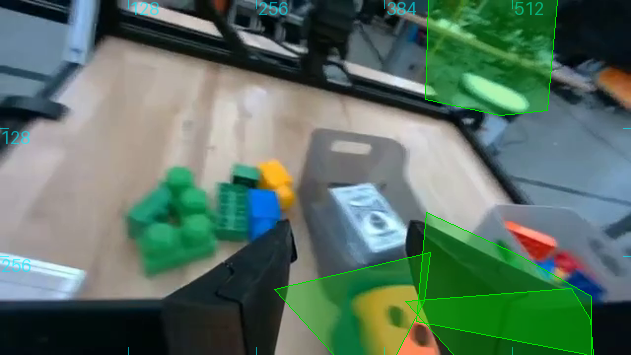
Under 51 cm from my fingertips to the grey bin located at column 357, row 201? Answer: Yes.
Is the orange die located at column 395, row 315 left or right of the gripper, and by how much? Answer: 4.8 cm right.
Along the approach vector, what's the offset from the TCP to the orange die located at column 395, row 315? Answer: 9.0 cm.
